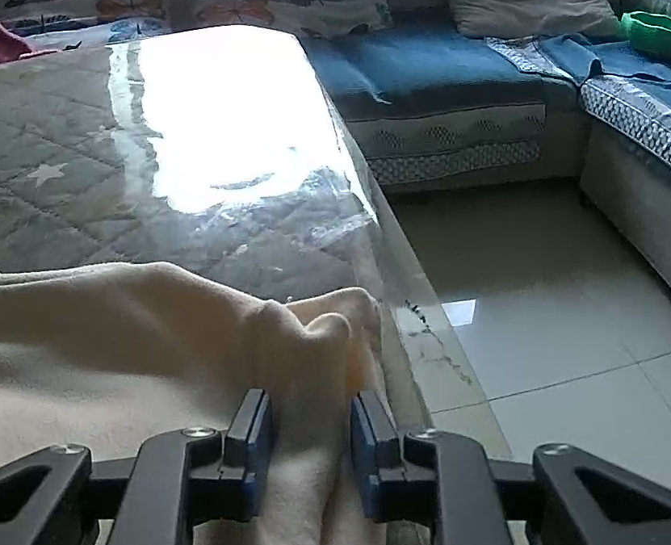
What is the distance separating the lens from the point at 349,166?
307 millimetres

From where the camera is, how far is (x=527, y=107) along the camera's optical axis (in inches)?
54.28

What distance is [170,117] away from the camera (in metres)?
0.36

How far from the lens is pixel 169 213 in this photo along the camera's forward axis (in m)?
0.27

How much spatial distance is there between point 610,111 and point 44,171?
1327mm

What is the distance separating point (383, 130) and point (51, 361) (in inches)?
49.50

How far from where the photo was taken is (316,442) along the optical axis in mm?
136

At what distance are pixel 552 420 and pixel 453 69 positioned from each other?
0.87 meters

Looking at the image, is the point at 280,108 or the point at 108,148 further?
the point at 280,108

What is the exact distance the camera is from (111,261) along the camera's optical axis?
24.3 cm

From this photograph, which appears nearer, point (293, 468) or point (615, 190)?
point (293, 468)

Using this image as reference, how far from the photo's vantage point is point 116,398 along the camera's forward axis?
14.7cm

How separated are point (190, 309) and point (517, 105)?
1.38 metres

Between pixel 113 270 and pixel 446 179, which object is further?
pixel 446 179

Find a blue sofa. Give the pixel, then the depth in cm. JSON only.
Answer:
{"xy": [471, 85], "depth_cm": 134.4}

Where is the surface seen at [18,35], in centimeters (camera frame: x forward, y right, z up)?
(139.2, -87.2, 65.4)

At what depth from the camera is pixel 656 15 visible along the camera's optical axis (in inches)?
64.82

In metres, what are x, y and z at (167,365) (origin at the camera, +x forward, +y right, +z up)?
(0.156, -0.045, -0.025)
